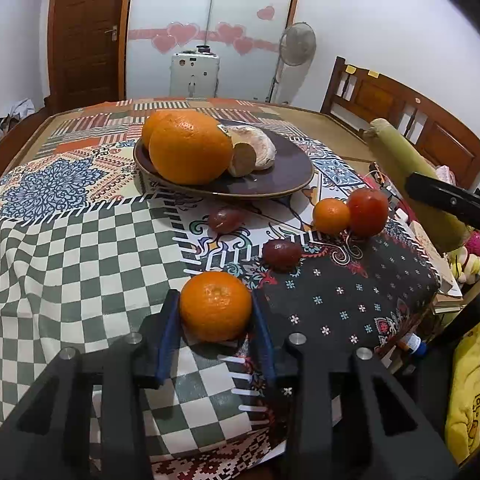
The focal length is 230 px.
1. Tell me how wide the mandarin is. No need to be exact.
0.03 metres
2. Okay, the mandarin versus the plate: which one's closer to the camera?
the mandarin
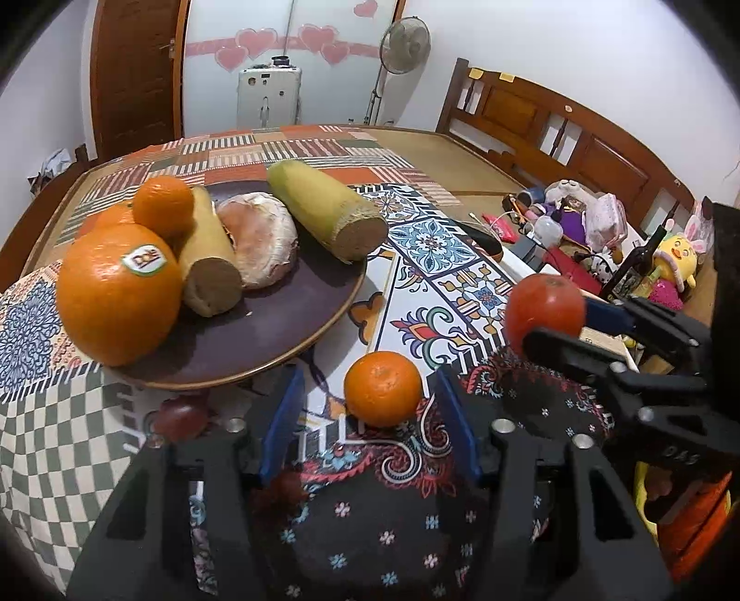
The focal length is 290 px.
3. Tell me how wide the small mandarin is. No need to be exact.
0.03 metres
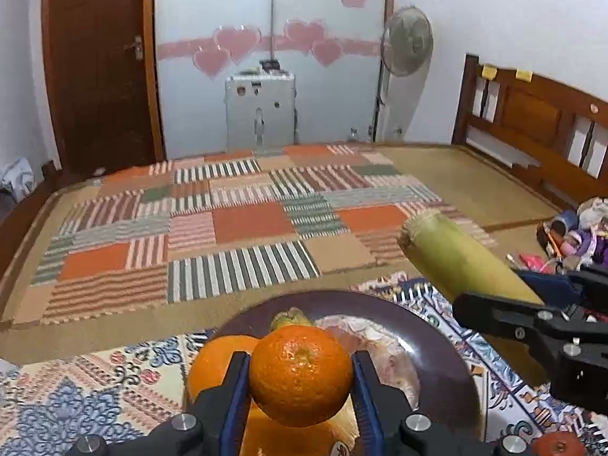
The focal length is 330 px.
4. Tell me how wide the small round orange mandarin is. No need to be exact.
0.03 metres
